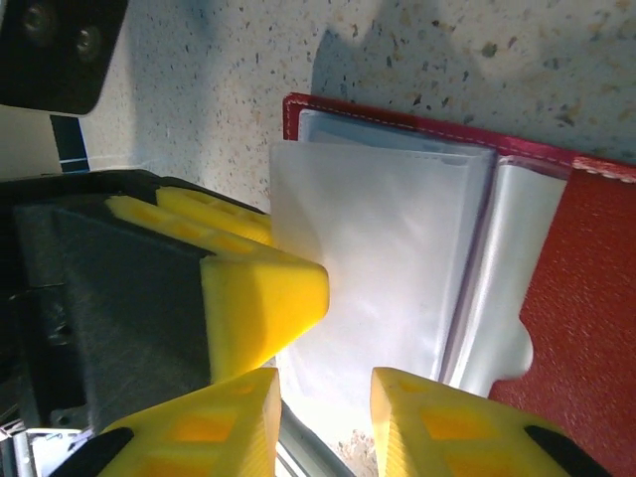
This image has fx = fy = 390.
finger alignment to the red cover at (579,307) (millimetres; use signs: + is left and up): (-55, 23)
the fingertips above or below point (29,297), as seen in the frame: below
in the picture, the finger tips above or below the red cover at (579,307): below
